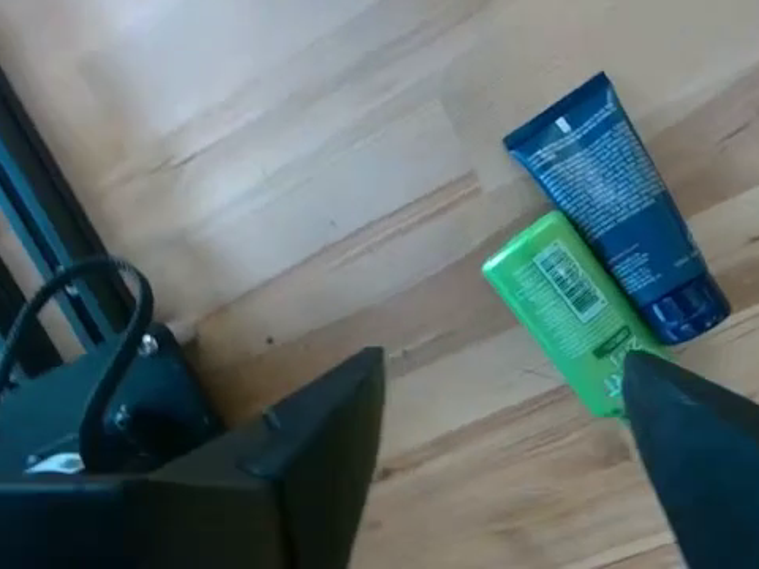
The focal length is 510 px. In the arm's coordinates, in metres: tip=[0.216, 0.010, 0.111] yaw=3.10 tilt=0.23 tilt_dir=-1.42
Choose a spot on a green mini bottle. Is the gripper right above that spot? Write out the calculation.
Green mini bottle: pixel (544, 274)
Spot straight below the gripper: (492, 303)
Error right in the picture ~ 0.018 m
Error up in the picture ~ 0.015 m
Picture right, in the arm's axes = (cos(yaw), sin(yaw)) = (cos(3.10), sin(3.10)) = (-0.999, 0.042)
Picture up, in the arm's axes = (-sin(yaw), cos(yaw)) = (-0.042, -0.999)
Move = error right * picture right + error up * picture up = 0.018 * (-0.999, 0.042) + 0.015 * (-0.042, -0.999) = (-0.019, -0.014) m
New position = tip + move = (0.216, 0.010) + (-0.019, -0.014) = (0.197, -0.004) m
Length of the move = sqrt((-0.019)**2 + (-0.014)**2) = 0.024 m
Lined up (within 0.02 m)? 0.024 >= 0.02, so no
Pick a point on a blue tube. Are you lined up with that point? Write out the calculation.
Blue tube: pixel (576, 147)
Spot straight below the gripper: (492, 303)
Error right in the picture ~ 0.030 m
Error up in the picture ~ 0.061 m
Picture right, in the arm's axes = (cos(yaw), sin(yaw)) = (cos(3.10), sin(3.10)) = (-0.999, 0.042)
Picture up, in the arm's axes = (-sin(yaw), cos(yaw)) = (-0.042, -0.999)
Move = error right * picture right + error up * picture up = 0.030 * (-0.999, 0.042) + 0.061 * (-0.042, -0.999) = (-0.033, -0.060) m
New position = tip + move = (0.216, 0.010) + (-0.033, -0.060) = (0.183, -0.050) m
Length of the move = sqrt((-0.033)**2 + (-0.060)**2) = 0.068 m
Lined up (within 0.02 m)? 0.068 >= 0.02, so no
